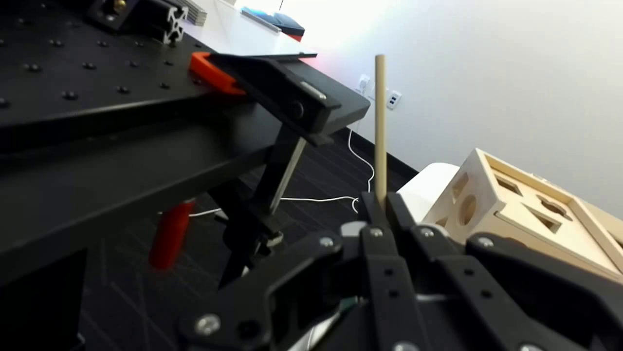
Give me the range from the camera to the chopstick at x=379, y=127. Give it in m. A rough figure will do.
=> It's about 0.16 metres away.
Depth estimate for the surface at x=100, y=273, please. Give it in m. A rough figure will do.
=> Approximately 1.15 metres.
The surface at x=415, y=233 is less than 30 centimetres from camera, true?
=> Yep.
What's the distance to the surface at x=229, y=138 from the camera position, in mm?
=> 208 millimetres from the camera.
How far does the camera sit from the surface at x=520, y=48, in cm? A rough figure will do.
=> About 237 centimetres.
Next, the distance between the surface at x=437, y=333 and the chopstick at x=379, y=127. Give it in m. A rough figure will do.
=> Close to 0.10 metres.
